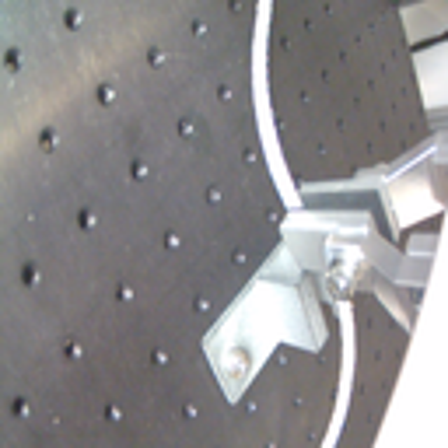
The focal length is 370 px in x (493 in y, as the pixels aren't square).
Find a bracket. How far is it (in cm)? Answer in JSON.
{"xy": [271, 313], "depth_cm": 16.6}
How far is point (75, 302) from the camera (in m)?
0.12
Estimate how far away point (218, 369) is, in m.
0.15
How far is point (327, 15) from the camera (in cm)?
20.4
